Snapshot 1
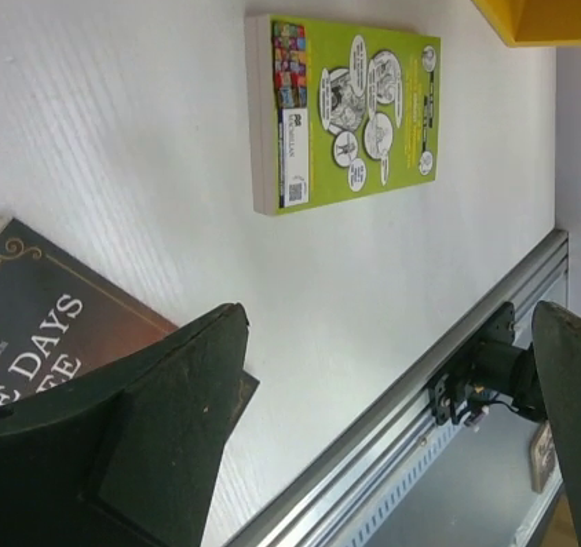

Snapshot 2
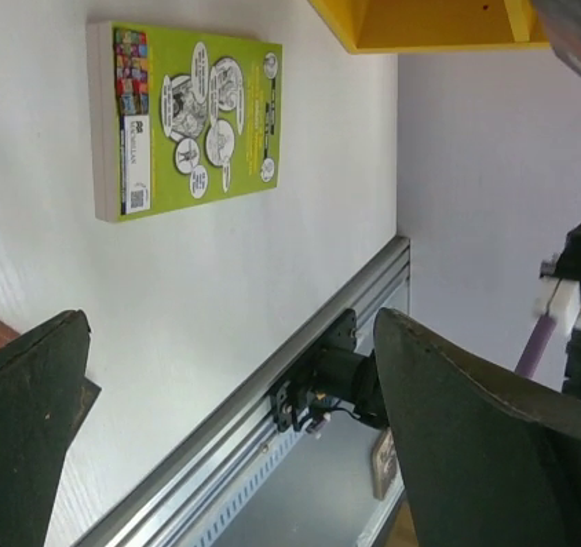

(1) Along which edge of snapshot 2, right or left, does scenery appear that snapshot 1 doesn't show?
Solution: right
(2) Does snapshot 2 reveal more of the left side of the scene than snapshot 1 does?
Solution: no
